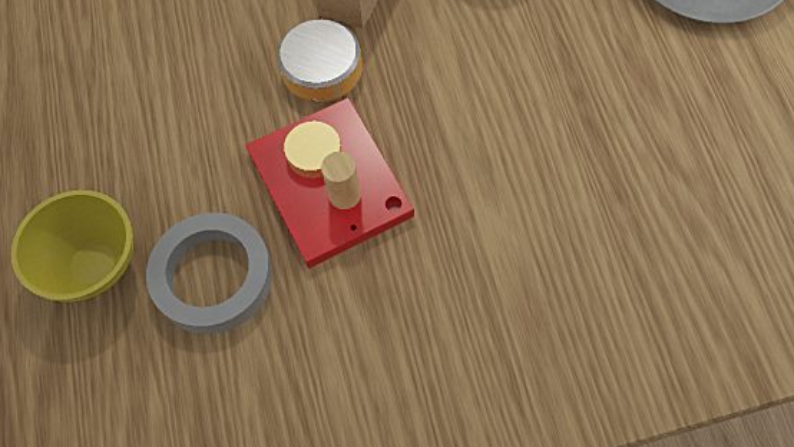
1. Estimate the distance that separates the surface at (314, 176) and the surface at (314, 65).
12.0 centimeters
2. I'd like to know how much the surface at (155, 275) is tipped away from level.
0 degrees
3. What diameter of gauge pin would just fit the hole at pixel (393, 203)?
1.6 centimeters
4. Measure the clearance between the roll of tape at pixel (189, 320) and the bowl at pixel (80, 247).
1.6 centimeters
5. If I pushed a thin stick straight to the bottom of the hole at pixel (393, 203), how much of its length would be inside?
1.1 centimeters
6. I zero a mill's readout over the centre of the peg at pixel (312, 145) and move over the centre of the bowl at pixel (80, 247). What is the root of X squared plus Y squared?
23.2 centimeters
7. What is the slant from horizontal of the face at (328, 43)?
0 degrees
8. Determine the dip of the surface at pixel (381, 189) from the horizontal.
1 degree
